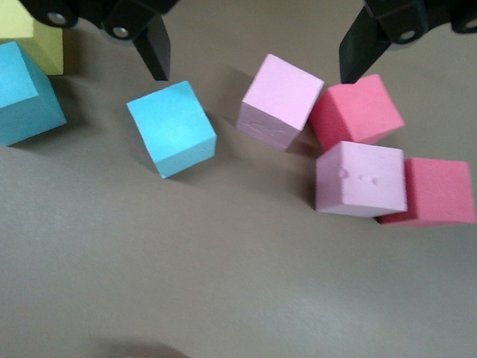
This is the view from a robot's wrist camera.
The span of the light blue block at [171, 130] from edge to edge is 5.9 cm.
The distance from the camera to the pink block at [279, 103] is 26.8 cm.
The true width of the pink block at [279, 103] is 6.1 cm.
